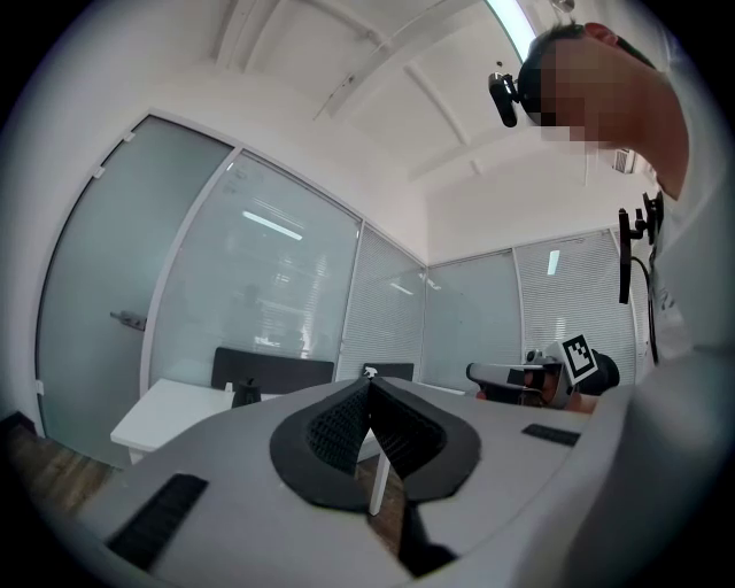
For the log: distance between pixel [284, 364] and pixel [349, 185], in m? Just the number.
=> 1.765
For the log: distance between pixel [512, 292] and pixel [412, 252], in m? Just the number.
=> 1.319
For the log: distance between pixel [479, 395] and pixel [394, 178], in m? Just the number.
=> 2.762
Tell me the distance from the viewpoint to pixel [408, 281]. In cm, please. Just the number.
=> 213.4
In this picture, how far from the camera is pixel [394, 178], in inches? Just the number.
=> 89.1
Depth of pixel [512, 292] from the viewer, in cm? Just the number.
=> 158.4
